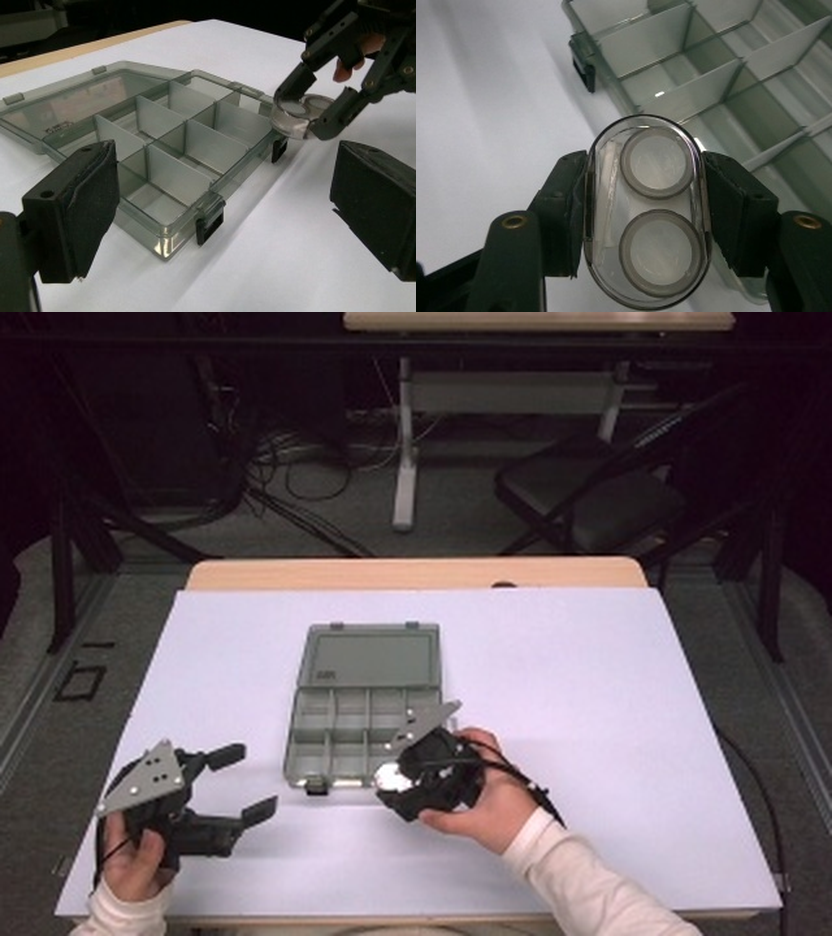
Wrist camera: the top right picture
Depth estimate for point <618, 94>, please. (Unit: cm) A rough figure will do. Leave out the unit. 15
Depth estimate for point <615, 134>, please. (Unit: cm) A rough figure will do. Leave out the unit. 9
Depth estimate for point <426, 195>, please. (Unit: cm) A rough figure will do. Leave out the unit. 17
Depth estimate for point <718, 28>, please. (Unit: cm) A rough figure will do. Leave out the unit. 20
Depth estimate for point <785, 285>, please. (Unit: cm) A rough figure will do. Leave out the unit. 6
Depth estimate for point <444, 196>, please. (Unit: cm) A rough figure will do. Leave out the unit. 17
